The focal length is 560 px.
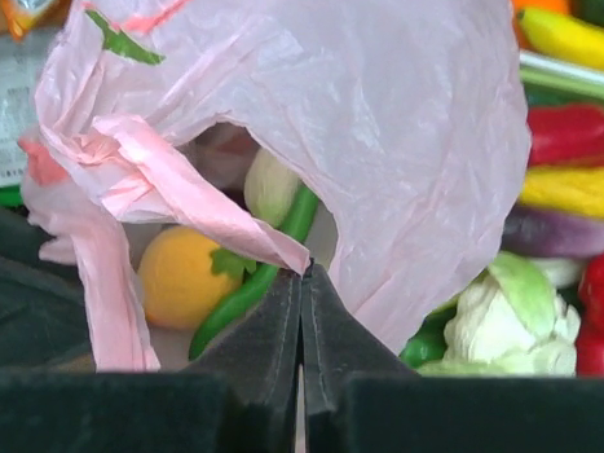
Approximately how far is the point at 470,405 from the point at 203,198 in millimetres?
106

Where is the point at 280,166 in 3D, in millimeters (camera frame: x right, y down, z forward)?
(-17, -46, 431)

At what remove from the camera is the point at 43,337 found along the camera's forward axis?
18.7 centimetres

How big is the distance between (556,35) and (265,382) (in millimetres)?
431

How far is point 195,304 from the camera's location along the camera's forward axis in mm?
393

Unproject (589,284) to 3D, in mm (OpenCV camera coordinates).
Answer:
(219, 44, 424)

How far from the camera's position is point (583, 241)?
0.427 m

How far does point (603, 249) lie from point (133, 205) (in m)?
0.398

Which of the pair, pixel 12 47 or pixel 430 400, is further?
pixel 12 47

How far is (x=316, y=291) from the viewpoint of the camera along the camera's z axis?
0.393 ft

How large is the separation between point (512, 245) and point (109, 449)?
0.434 m

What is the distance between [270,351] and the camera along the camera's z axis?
88mm

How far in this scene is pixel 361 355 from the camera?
86mm

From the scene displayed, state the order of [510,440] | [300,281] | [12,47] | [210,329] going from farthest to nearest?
[12,47] → [210,329] → [300,281] → [510,440]

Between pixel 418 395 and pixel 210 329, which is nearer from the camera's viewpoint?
pixel 418 395

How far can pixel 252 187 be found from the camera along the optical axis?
0.438m

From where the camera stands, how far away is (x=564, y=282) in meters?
0.449

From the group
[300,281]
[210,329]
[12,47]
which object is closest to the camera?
[300,281]

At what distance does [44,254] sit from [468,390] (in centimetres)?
23.1

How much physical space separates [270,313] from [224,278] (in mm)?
297

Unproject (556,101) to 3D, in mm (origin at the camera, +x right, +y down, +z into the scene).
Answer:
(202, -99, 436)

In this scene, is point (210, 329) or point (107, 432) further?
point (210, 329)

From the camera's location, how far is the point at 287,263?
0.136 m
